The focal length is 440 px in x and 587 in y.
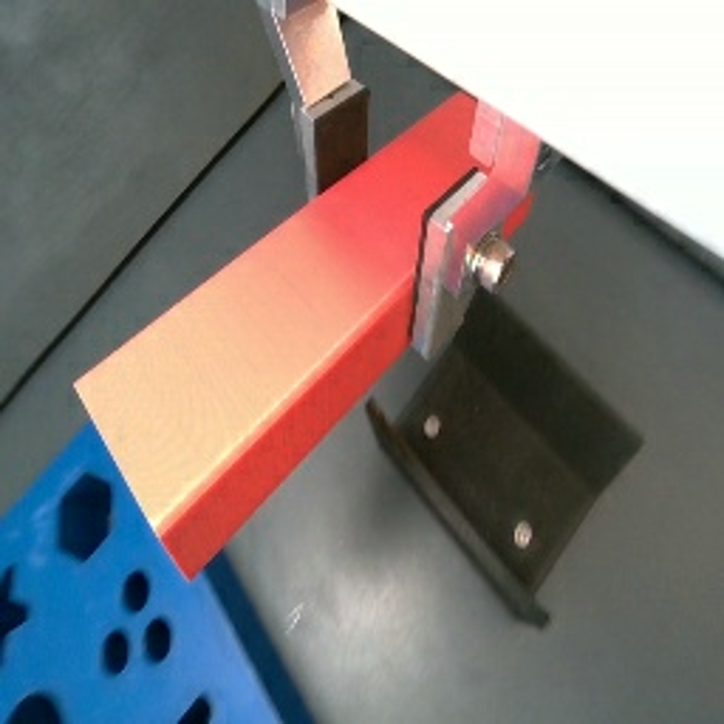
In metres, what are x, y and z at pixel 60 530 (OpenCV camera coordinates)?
(-0.191, 0.081, 0.285)

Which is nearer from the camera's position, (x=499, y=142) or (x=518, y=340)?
(x=499, y=142)

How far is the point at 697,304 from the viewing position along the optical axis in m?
0.304

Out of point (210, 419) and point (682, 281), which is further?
point (682, 281)

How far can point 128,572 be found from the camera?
0.879 feet

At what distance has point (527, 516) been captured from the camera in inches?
10.99

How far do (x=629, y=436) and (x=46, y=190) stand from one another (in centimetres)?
44.1

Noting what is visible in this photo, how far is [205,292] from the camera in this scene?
0.408 feet

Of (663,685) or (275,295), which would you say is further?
(663,685)

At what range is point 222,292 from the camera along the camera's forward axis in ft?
0.408

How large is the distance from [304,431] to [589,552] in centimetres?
23.7

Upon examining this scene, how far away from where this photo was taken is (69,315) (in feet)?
1.241

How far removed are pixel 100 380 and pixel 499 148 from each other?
110mm

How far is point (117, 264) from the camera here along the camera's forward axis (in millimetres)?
386

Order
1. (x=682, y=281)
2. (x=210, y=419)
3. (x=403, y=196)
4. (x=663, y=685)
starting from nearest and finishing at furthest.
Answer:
(x=210, y=419) < (x=403, y=196) < (x=663, y=685) < (x=682, y=281)

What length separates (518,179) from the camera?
4.39 inches

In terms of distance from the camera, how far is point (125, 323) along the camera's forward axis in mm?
378

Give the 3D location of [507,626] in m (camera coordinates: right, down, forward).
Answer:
(0.095, 0.121, 0.271)

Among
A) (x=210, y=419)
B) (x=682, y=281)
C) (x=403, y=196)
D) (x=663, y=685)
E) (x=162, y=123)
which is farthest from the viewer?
(x=162, y=123)

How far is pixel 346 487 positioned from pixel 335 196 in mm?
196

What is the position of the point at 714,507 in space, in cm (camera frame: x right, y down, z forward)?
(22.2, 6.6, 27.0)

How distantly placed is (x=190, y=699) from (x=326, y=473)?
0.427ft

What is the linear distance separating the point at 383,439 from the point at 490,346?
0.296 ft
